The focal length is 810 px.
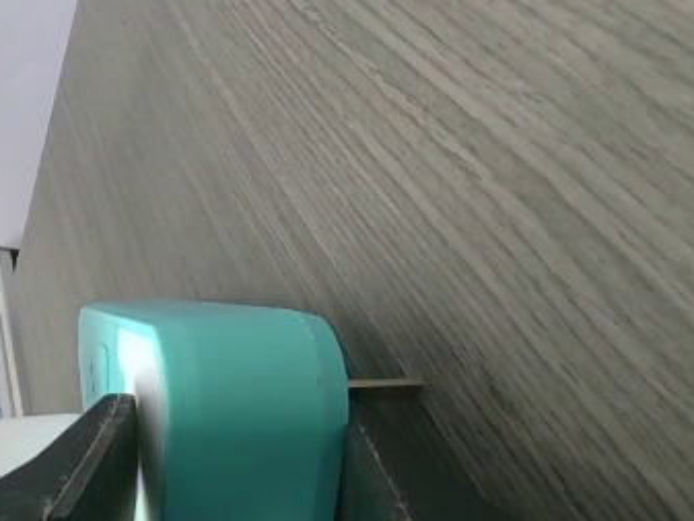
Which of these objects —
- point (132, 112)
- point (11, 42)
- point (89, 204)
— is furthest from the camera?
point (11, 42)

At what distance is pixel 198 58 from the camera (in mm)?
253

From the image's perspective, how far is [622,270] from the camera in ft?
0.376

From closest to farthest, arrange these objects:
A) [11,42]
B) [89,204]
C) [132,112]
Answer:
1. [132,112]
2. [89,204]
3. [11,42]

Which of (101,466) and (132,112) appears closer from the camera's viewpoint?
(101,466)

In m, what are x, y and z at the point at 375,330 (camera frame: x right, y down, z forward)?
(0.005, 0.014, 0.161)

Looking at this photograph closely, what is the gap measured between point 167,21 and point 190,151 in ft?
0.192

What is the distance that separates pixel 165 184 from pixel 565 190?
0.171m

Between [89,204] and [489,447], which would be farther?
[89,204]

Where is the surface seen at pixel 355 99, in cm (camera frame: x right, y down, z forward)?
(0.1, -3.4, 17.6)

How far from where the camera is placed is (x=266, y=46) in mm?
214

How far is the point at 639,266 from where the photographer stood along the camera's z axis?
0.369 feet

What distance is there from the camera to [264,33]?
0.707 ft

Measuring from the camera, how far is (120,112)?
0.319 m

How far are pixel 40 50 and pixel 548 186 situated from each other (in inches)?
15.70

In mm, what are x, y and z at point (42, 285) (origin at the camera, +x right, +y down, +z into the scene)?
(-158, 12, 404)

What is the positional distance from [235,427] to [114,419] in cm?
2.1

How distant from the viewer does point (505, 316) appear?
13.2 cm

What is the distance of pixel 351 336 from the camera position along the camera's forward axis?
0.167m

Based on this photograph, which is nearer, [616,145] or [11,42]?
[616,145]

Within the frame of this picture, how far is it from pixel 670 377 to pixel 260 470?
59 mm

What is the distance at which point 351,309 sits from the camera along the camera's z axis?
0.553 feet
